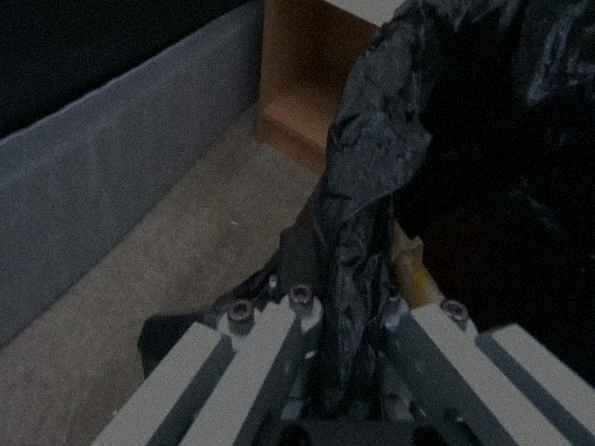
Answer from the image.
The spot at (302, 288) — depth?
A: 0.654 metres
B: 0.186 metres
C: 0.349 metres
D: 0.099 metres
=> D: 0.099 metres
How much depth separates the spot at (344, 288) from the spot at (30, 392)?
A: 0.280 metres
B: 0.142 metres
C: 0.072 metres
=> A: 0.280 metres
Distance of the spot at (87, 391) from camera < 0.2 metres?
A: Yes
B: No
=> B: No
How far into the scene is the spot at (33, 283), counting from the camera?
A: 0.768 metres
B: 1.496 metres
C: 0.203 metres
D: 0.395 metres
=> D: 0.395 metres
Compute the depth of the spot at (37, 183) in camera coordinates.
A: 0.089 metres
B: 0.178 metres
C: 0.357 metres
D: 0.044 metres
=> C: 0.357 metres
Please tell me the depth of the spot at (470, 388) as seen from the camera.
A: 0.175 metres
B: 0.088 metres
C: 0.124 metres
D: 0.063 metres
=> D: 0.063 metres
